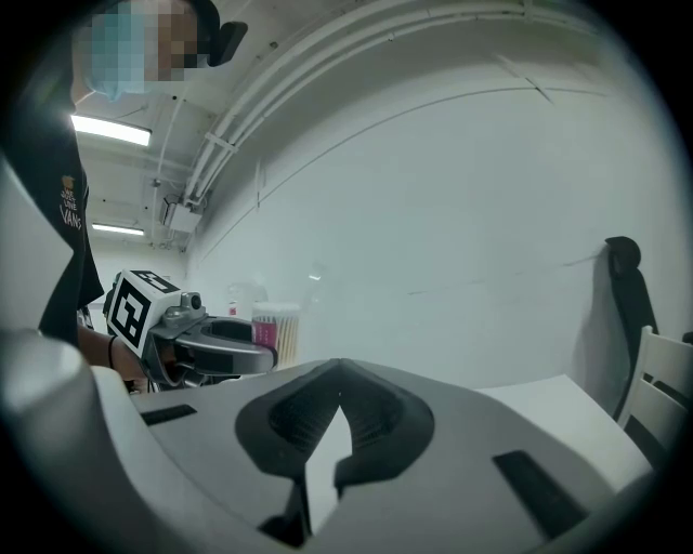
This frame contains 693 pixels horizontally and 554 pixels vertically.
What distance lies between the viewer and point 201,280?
2.46 m

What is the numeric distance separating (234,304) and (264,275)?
0.34 metres

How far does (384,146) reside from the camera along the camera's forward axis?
801 millimetres

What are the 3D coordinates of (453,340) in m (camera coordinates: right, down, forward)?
(0.461, 0.268, 0.597)

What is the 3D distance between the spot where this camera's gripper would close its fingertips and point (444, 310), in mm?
684

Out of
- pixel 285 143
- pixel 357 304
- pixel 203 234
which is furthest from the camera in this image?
pixel 203 234

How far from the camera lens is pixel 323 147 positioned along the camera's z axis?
105.3 cm

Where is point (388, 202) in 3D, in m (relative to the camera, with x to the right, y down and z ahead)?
(0.224, -0.385, 0.786)

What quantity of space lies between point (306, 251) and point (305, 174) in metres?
0.63

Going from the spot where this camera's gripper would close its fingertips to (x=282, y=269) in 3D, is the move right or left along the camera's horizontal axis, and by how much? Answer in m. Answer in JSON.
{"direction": "left", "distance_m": 0.463}

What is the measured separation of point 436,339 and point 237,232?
2099 millimetres

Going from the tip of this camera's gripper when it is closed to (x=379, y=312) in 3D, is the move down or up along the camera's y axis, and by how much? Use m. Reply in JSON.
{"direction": "down", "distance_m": 0.117}

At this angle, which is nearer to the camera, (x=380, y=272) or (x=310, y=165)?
(x=380, y=272)

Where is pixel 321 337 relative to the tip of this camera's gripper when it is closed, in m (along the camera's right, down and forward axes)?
(-0.137, 0.311, 0.850)

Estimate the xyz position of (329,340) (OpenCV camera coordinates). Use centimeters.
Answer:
(-8.8, 37.0, 92.2)

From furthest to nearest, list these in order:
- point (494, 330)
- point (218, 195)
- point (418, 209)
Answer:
point (218, 195) → point (418, 209) → point (494, 330)

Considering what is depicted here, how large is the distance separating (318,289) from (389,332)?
0.48m

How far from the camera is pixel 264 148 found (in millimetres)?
1559

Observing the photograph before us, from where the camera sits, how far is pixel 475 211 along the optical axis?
0.57 meters

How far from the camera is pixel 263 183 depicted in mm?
1464

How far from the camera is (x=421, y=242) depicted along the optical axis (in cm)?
69.5

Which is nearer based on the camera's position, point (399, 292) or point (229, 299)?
point (399, 292)

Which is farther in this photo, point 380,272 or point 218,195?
point 218,195

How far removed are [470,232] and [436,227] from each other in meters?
0.15

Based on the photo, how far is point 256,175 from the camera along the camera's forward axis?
1539mm

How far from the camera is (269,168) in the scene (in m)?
1.44

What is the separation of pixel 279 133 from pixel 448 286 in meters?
2.19
